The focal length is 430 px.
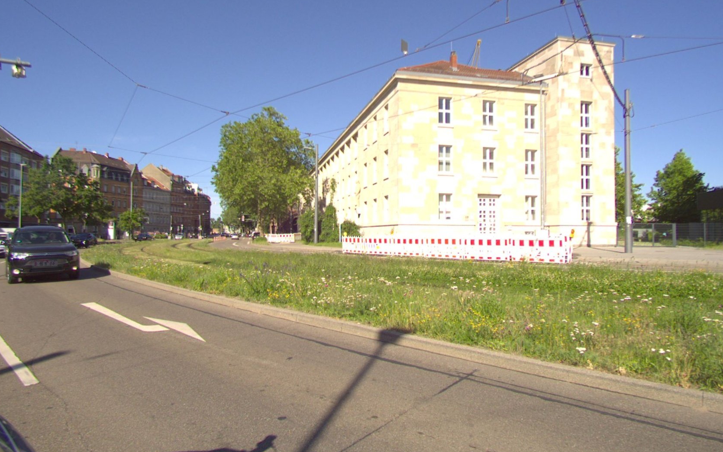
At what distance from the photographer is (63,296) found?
10.2 metres

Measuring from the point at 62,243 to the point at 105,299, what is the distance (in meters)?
6.40

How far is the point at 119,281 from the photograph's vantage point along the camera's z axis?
1318 cm

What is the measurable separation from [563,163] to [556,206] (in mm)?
3113

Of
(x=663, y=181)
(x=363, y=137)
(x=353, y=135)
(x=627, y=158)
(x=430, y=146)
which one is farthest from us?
(x=663, y=181)

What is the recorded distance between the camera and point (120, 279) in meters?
13.5

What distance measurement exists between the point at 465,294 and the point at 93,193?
64678mm

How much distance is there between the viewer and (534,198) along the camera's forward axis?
112 feet

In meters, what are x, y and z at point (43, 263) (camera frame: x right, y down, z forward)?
(-9.61, 1.09, 12.84)

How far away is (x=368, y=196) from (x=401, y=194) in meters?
8.44

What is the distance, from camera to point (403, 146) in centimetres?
3123

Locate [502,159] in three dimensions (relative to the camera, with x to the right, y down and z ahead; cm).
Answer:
(1080, -492, 3322)

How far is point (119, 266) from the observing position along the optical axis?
49.8ft

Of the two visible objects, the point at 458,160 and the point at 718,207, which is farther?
the point at 718,207

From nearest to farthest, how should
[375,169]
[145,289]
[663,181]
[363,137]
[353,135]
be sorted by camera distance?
[145,289], [375,169], [363,137], [353,135], [663,181]

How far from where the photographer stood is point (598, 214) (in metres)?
33.4

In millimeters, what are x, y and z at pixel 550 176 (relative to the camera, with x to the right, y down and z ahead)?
(14571, -3714, 33648)

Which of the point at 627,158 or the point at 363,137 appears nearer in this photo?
the point at 627,158

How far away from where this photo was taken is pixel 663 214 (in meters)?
69.8

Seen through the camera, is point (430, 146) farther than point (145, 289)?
Yes

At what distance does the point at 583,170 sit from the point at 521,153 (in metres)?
4.83

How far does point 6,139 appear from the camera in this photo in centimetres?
7578

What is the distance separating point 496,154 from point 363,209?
13.5 meters
